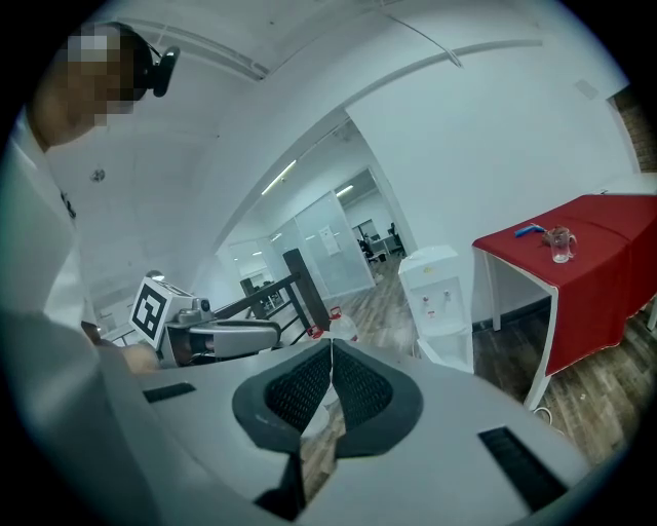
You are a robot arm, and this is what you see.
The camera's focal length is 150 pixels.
Point (377, 286) — depth? Report lengths in metres. 3.2 m
Which of these two is further from the camera: point (372, 283), point (213, 215)? point (372, 283)
Is point (205, 290) in excess of 7 m from the lens? Reply YES or NO. NO
